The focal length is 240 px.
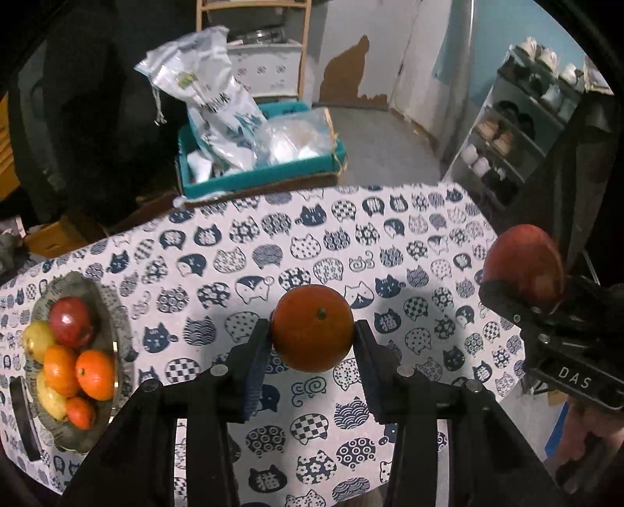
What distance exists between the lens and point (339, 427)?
0.213 meters

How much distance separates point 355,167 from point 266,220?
866 millimetres

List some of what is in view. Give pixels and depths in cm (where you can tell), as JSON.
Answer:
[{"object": "cat-print tablecloth", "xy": [272, 249], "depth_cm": 31.9}, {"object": "metal bowl", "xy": [113, 343], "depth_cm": 18.1}, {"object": "teal box", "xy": [257, 179], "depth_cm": 43.6}, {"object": "shoe rack", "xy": [518, 129]}]

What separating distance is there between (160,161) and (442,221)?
64.8 cm

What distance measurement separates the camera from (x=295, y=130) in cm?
45.2

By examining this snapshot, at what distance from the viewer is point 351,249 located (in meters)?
0.342

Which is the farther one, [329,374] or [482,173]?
[482,173]

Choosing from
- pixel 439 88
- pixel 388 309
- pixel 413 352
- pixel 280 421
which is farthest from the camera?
pixel 439 88

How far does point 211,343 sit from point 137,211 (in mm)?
621

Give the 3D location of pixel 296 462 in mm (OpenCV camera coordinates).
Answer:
(-14, 205, 183)

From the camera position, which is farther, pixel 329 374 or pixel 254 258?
pixel 254 258

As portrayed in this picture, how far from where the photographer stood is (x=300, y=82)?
550mm

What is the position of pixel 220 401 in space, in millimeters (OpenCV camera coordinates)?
(-30, 46, 66)

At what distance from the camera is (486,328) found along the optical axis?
29.4 cm

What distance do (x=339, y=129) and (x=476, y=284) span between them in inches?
47.99

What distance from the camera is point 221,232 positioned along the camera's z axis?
1.019 ft

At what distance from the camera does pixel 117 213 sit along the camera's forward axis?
59.7 centimetres

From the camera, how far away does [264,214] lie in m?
0.327
